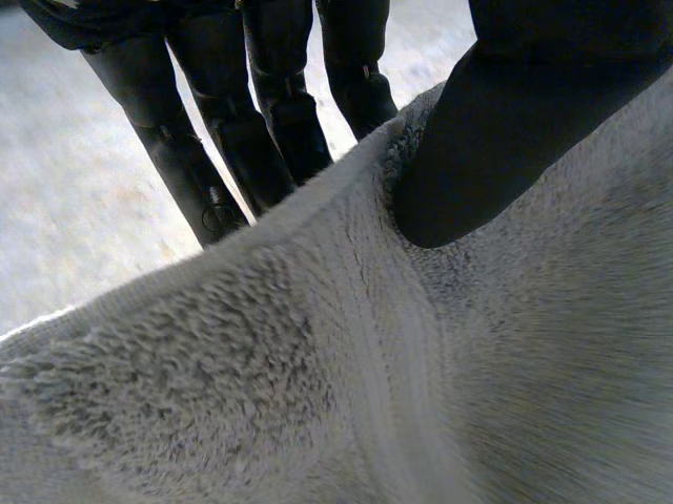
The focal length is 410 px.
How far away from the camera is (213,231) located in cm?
11.8
